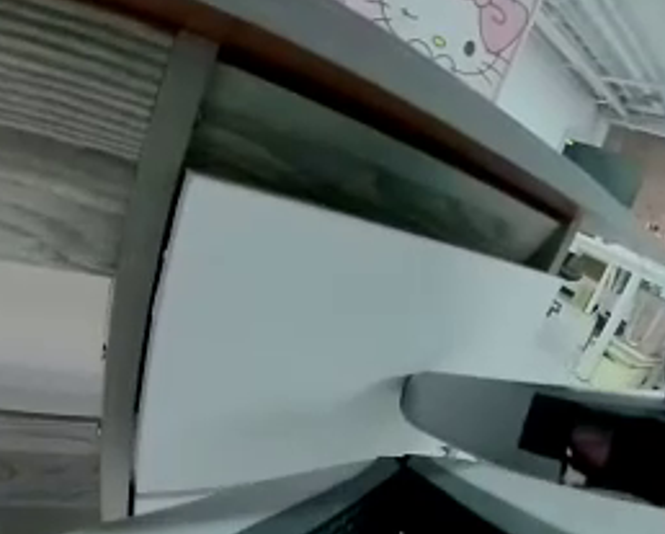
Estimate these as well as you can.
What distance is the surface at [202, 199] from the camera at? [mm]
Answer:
107 millimetres.
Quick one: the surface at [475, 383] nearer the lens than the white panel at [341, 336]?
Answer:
yes
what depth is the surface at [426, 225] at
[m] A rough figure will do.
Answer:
About 0.18 metres from the camera.
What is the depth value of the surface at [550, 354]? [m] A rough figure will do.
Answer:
I'd say 2.14 metres.
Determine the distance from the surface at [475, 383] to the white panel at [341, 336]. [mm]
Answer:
Roughly 52 millimetres.
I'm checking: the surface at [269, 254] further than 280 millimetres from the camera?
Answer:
no
